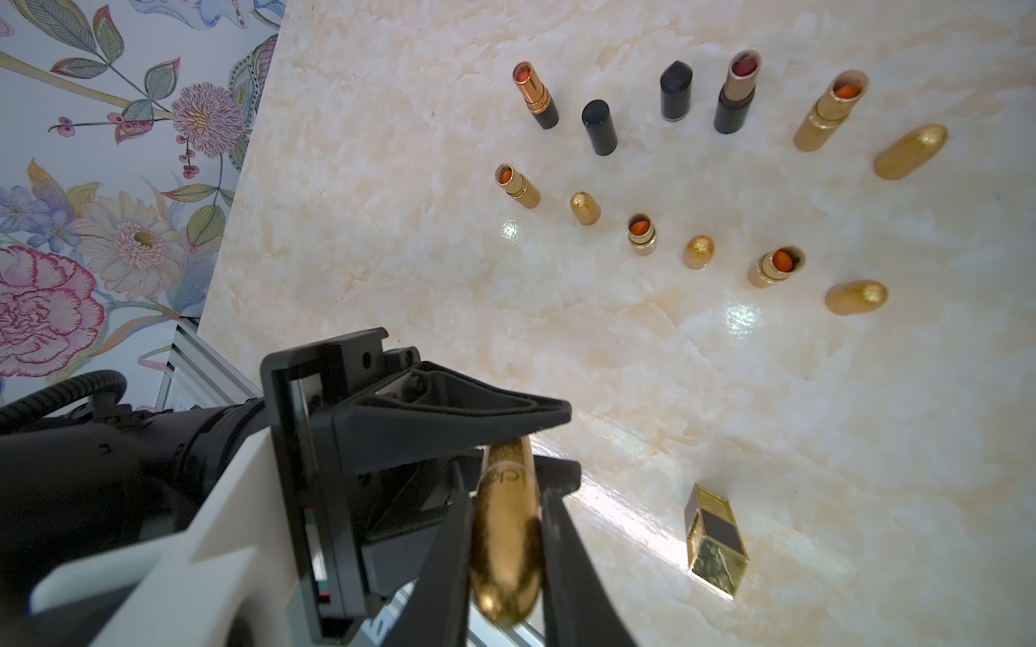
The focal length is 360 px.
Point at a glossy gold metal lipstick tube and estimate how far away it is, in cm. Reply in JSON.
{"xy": [505, 533], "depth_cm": 8.1}
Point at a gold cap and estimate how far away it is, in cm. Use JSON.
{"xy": [858, 297], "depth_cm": 20.7}
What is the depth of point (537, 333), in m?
0.320
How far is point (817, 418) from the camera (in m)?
0.238
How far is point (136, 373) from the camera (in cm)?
54.6
